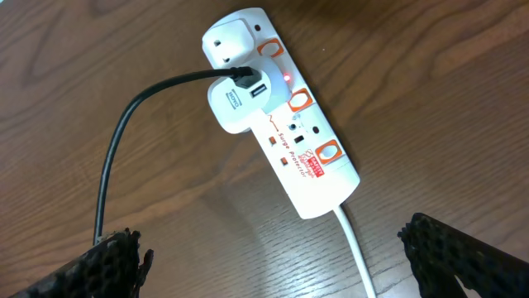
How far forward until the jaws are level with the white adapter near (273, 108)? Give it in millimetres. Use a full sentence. The fingertips would draw even with the white adapter near (273, 108) after a forward move of 144 millimetres.
